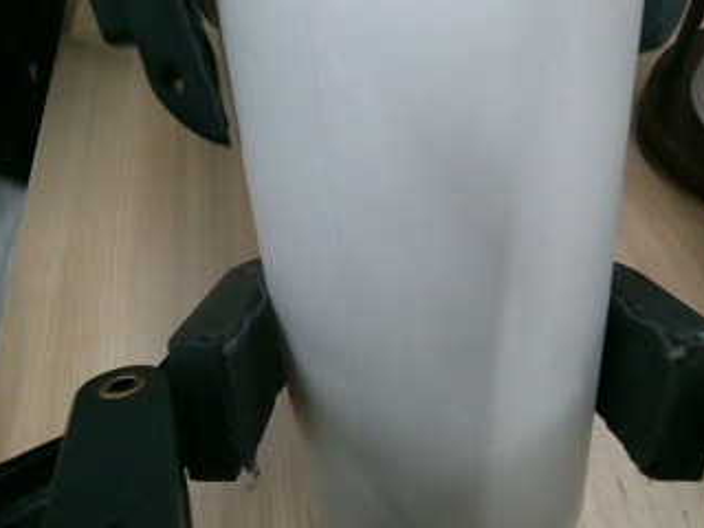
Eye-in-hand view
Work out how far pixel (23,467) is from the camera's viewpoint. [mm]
66
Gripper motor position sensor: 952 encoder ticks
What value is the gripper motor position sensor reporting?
The gripper motor position sensor reads 952 encoder ticks.
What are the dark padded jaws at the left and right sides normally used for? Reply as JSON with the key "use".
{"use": "gripping and holding objects"}
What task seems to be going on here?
Gripping a white object
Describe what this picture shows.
A smooth white rounded object stands between two dark gripper jaws above a light wood-grain surface, with part of a dark round object at the right edge.
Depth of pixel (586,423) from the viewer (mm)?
77
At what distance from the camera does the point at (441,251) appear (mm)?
58
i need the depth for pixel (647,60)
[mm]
212
